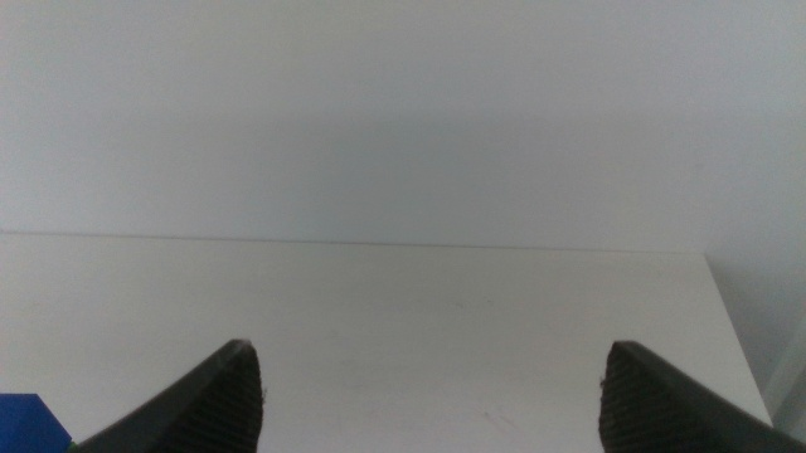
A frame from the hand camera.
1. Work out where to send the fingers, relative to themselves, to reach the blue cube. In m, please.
Left by 0.226 metres, down by 0.159 metres, forward by 0.173 metres
